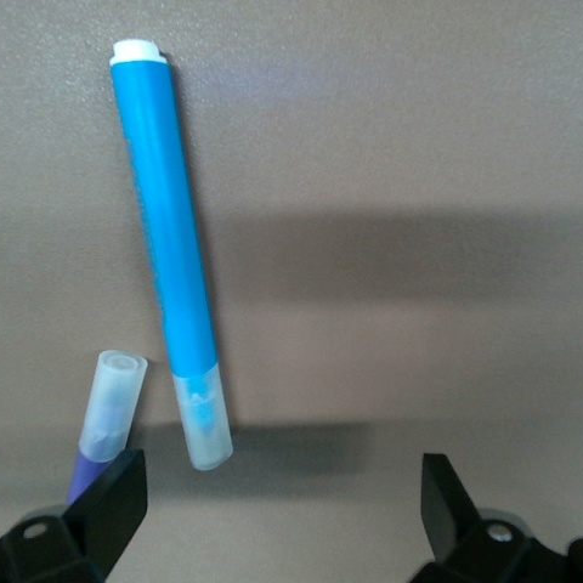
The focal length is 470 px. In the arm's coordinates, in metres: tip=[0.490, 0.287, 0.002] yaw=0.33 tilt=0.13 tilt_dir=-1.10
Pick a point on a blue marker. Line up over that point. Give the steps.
Blue marker: pixel (140, 69)
Where the gripper would land: (289, 454)
Offset right in the picture ≈ -0.035 m
Offset up in the picture ≈ 0.126 m
Picture right, in the arm's axes = (cos(yaw), sin(yaw)) = (cos(0.33), sin(0.33)) = (0.946, 0.324)
Picture up, in the arm's axes = (-sin(yaw), cos(yaw)) = (-0.324, 0.946)
Move = offset right × picture right + offset up × picture up = -0.035 × (0.946, 0.324) + 0.126 × (-0.324, 0.946) = (-0.074, 0.108) m
Goal = tip + move = (0.490, 0.287) + (-0.074, 0.108) = (0.416, 0.395) m
Distance to move = √((-0.074)² + 0.108²) = 0.131 m
Lined up to begin with (within 0.02 m)? 0.131 ≥ 0.02, so no
